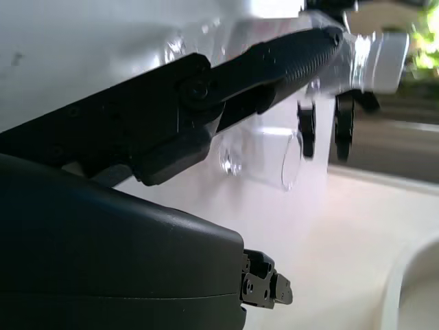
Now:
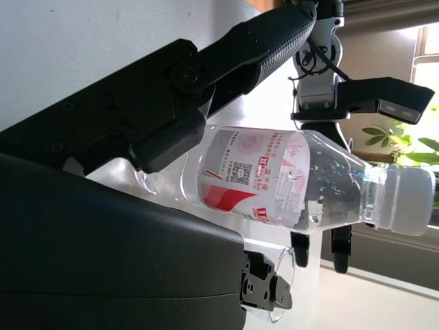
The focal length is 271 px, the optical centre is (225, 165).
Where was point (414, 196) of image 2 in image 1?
[389, 62]
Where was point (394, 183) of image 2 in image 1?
[375, 53]
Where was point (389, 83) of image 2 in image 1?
out of view
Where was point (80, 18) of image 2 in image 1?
out of view
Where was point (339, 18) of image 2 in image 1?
out of view
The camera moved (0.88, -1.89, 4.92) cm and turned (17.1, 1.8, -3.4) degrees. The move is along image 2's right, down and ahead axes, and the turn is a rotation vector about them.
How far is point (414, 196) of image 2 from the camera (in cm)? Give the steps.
Match in image 1: (389, 62)
Lens distortion: small
Without the rotation = (389, 62) rotated by (-17.1, -1.8, 3.4) degrees = (372, 157)
Shift in x = 372 − 414 = -42 px
Pixels from centre = 372 − 225 = 147 px
Depth = (focal length × move right − pixels from centre × move ahead) / shift = (271 × 0.88 − 147 × 4.92) / (-42) = (238.48 − 723.24) / (-42) = -484.76 / (-42) = 11.5 cm
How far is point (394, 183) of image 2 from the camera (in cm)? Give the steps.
Match in image 1: (375, 53)
Lens distortion: small
Without the rotation = (375, 53) rotated by (-17.1, -1.8, 3.4) degrees = (358, 148)
Shift in x = 358 − 394 = -36 px
Pixels from centre = 358 − 225 = 133 px
Depth = (focal length × move right − pixels from centre × move ahead) / shift = (271 × 0.88 − 133 × 4.92) / (-36) = (238.48 − 654.36) / (-36) = -415.88 / (-36) = 11.6 cm
